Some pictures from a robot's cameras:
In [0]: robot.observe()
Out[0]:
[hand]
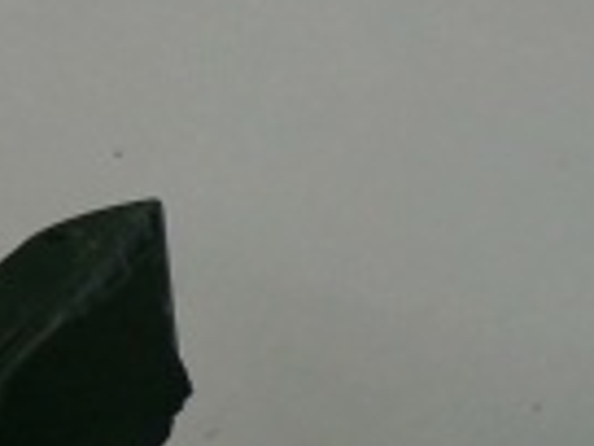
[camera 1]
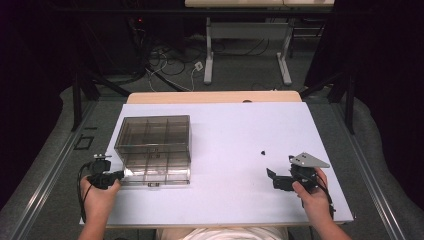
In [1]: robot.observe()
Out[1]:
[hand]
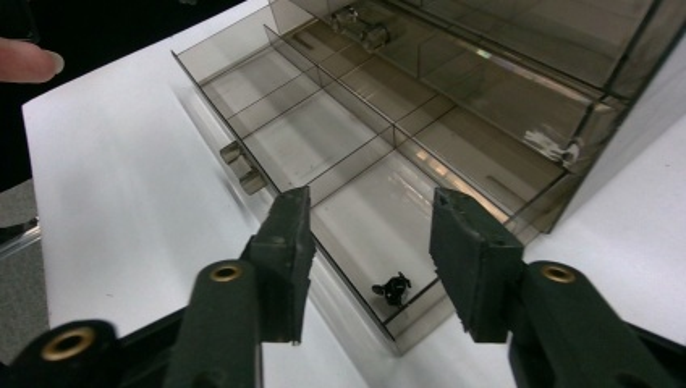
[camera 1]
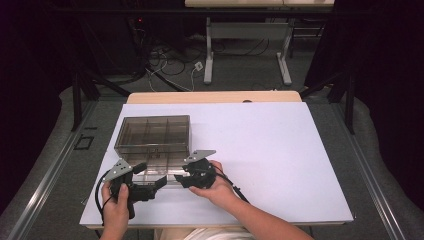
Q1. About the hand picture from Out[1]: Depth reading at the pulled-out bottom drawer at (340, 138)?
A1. Its depth is about 0.200 m.

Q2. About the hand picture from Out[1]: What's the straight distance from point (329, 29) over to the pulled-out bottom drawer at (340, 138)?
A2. 0.114 m or so.

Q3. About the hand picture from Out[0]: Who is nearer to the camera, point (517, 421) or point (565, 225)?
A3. Looks like point (517, 421).

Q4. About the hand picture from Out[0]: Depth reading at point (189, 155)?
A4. Approximately 0.231 m.

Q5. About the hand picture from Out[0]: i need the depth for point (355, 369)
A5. Roughly 0.187 m.

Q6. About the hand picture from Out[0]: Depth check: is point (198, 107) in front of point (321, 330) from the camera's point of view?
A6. no

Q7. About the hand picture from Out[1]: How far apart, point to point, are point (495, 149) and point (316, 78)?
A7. roughly 0.124 m

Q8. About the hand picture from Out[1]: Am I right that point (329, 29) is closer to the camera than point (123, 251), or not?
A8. no

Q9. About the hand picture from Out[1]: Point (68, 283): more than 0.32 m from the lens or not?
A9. no

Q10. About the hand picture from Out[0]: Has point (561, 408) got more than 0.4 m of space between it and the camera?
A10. no

